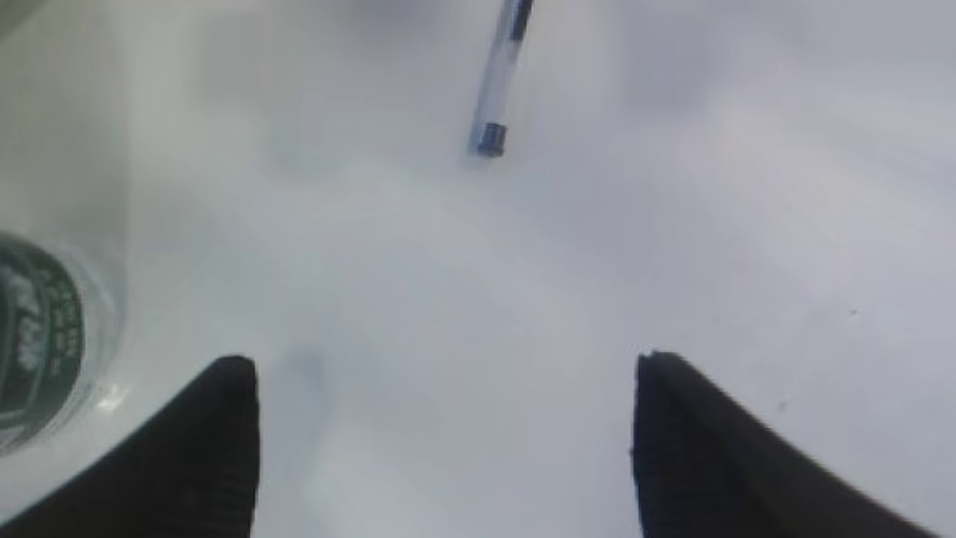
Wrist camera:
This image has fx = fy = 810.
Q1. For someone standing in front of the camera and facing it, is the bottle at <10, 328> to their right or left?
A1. Right

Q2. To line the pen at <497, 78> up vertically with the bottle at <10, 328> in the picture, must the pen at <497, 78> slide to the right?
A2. No

